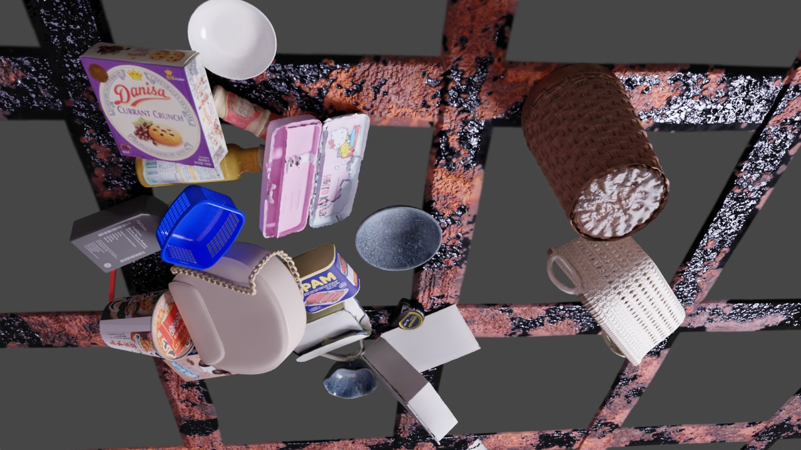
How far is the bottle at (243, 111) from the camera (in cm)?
76.8
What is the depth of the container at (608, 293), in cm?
97.9
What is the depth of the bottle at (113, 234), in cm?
86.9
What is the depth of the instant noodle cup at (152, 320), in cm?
97.8
